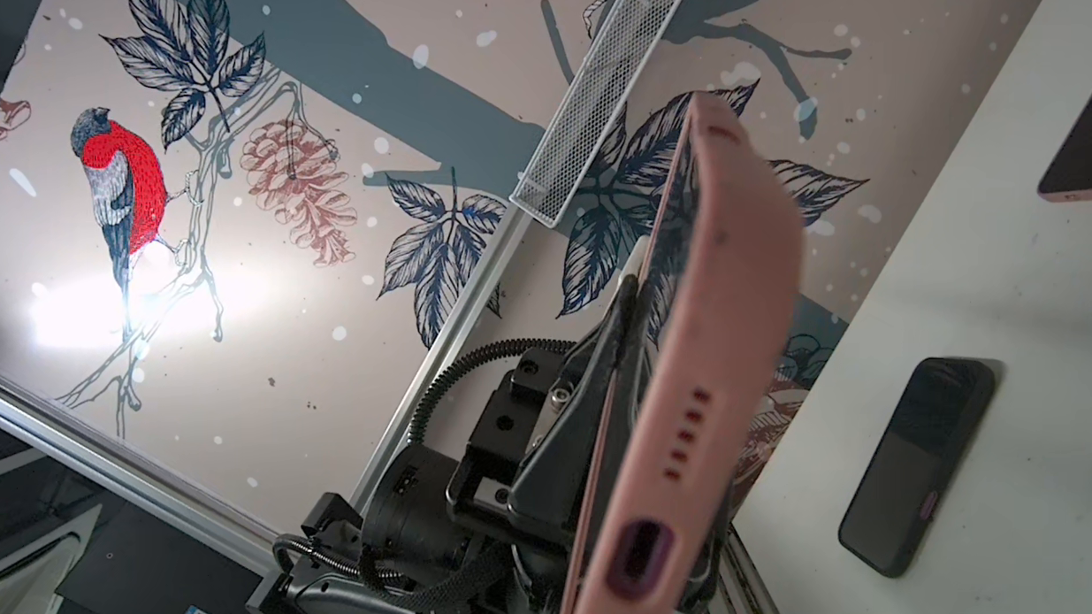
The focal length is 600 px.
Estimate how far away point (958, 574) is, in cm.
34.9
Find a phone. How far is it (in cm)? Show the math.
Location: (946, 397)
Edge pixels: (866, 562), (963, 359)
Size in the image = √((963 − 866)² + (562 − 359)²) = 225 px
Real size ≈ 15.0 cm
Depth = focal length × real size / size in the image = 600 × 15.0 / 225 = 40.0 cm
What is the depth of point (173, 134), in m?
0.682
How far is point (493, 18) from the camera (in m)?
0.667
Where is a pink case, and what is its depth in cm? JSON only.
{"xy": [722, 341], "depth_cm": 5.9}
